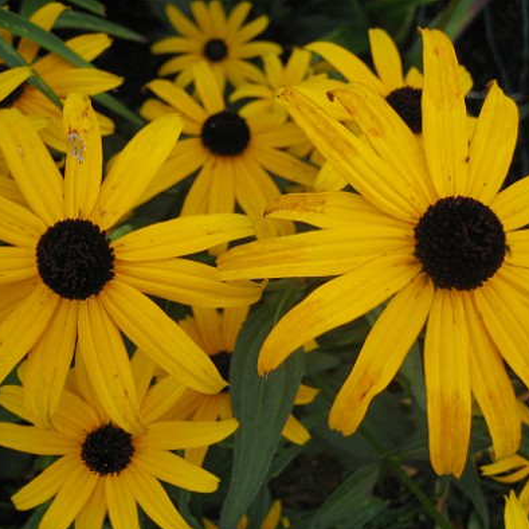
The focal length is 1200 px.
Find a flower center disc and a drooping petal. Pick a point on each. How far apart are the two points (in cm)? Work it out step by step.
Flower center disc: pixel (459, 243), depth ≈ 22.9 cm
Drooping petal: pixel (447, 383), depth ≈ 23.2 cm
Offset across the image ≈ 2.7 cm
Depth offset = 23.2 − 22.9 = 0.3 cm
Straight-line distance = √(offset across the image² + depth offset²) = √(2.7² + 0.3²) = 2.7 cm
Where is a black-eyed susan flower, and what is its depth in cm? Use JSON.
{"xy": [431, 259], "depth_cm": 23.4}
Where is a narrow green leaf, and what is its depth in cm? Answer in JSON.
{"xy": [257, 411], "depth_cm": 25.8}
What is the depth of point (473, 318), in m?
0.24
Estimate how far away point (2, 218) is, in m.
0.25
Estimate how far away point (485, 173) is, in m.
0.25
